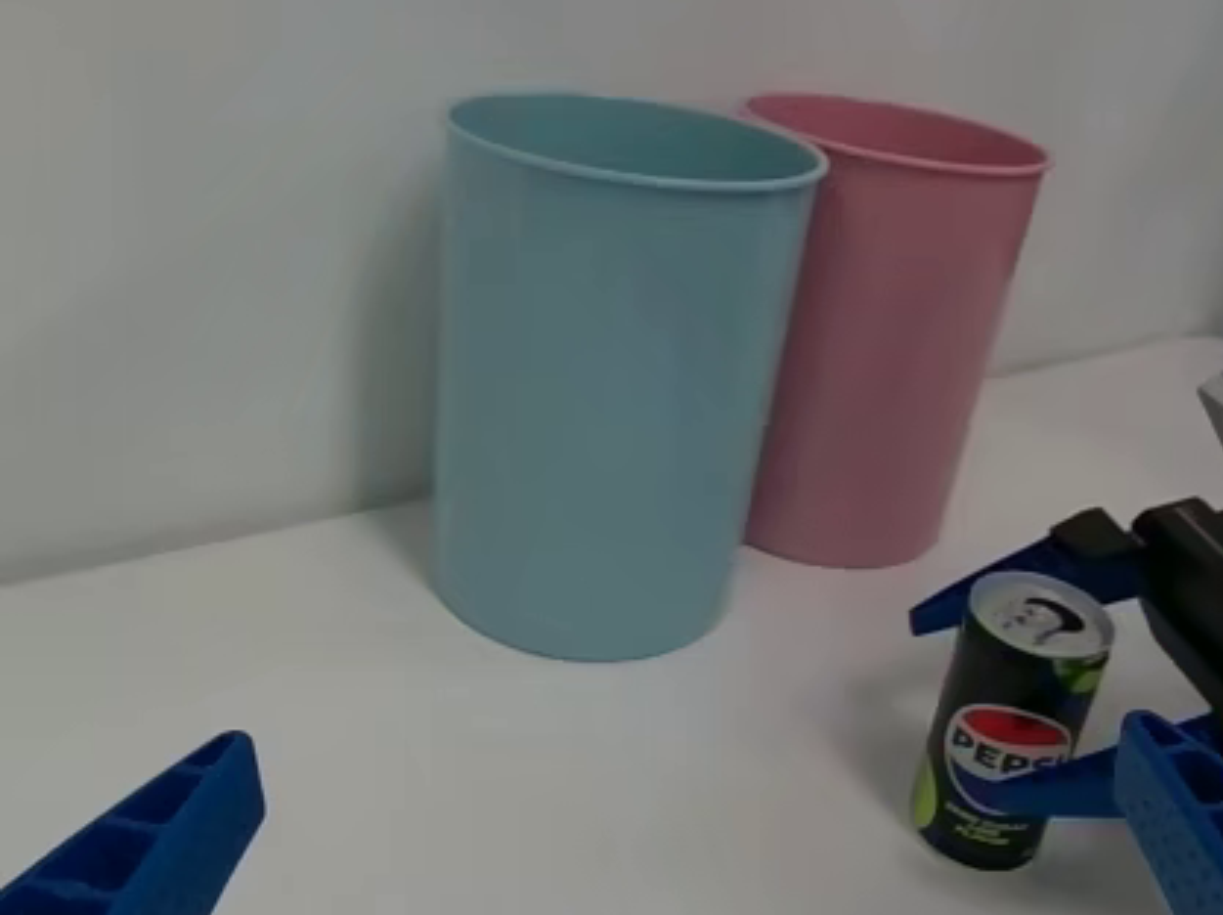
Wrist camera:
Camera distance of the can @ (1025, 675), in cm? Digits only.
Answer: 38.6
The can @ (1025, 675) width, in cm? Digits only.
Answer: 4.8
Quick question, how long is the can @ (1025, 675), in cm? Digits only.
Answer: 10.8
